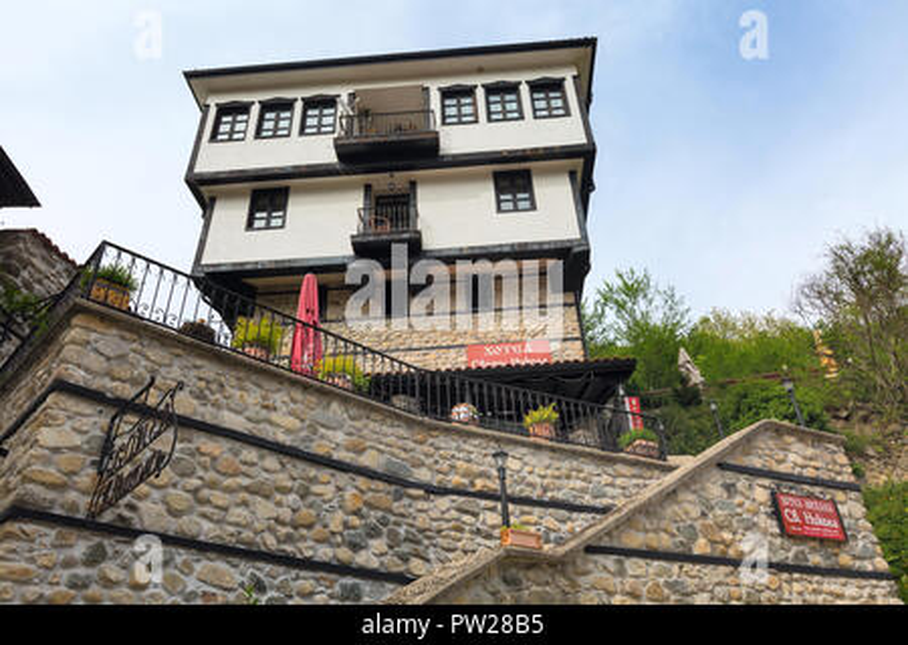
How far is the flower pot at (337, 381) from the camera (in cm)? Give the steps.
Endpoints: (325, 374), (353, 383)
Real size ≈ 42.7 cm
Size in the image = √((353 − 325)² + (383 − 374)²) = 29 px
Focal length ≈ 560 px
Depth = focal length × real size ÷ size in the image = 560 × 42.7 ÷ 29 = 824.6 cm
